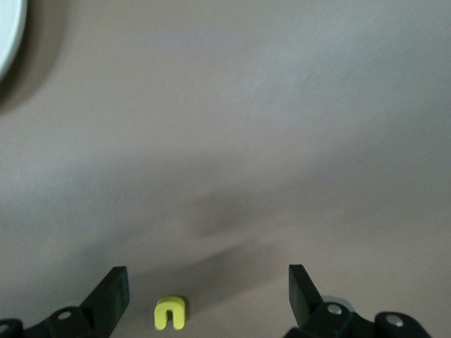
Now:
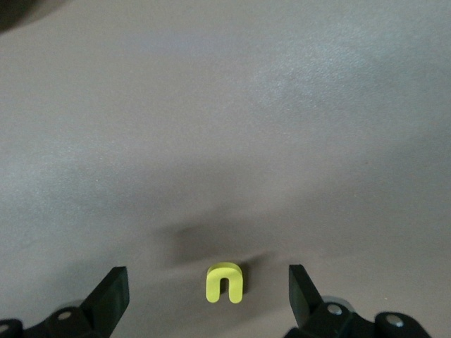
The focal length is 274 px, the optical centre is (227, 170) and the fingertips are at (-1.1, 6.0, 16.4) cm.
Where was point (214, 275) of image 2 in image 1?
[160, 308]
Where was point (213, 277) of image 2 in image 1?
[160, 309]
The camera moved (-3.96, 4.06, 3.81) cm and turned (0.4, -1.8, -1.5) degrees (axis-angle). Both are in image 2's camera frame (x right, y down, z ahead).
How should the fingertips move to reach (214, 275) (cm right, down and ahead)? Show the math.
Same point in image 1: (160, 308)
Lens distortion: small
Without the rotation = (160, 308) rotated by (-0.4, 1.8, 1.5) degrees = (165, 308)
Disparity in x = 165 - 214 = -49 px
Pixels from centre = 165 - 227 = -62 px
Depth = (focal length * move right - pixels from centre * move ahead) / disparity = (274 * (-3.96) - (-62) * 3.81) / (-49) = (-1085.04 - (-236.22)) / (-49) = -848.82 / (-49) = 17.3 cm
Right of the camera = (x - centre x) * depth / focal length = (214 - 227) * 17.3 / 274 = -0.8 cm
Down from the camera = (y - centre y) * depth / focal length = (275 - 170) * 17.3 / 274 = 6.6 cm
From the fingertips = (right, down, depth) - fingertips = (-0.8, 6.6, 17.3) - (-1.1, 6.0, 16.4) = (0.3, 0.6, 0.9) cm
Between the fingers? maybe
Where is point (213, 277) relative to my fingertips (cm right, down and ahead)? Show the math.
Same point in image 1: (160, 309)
Lens distortion: small
Without the rotation = (160, 309) rotated by (-0.4, 1.8, 1.5) degrees = (165, 309)
Disparity in x = 165 - 213 = -48 px
Pixels from centre = 165 - 227 = -62 px
Depth = (focal length * move right - pixels from centre * move ahead) / disparity = (274 * (-3.96) - (-62) * 3.81) / (-48) = (-1085.04 - (-236.22)) / (-48) = -848.82 / (-48) = 17.7 cm
Right of the camera = (x - centre x) * depth / focal length = (213 - 227) * 17.7 / 274 = -0.9 cm
Down from the camera = (y - centre y) * depth / focal length = (277 - 170) * 17.7 / 274 = 6.9 cm
From the fingertips = (right, down, depth) - fingertips = (-0.9, 6.9, 17.7) - (-1.1, 6.0, 16.4) = (0.2, 0.9, 1.3) cm
Between the fingers? maybe
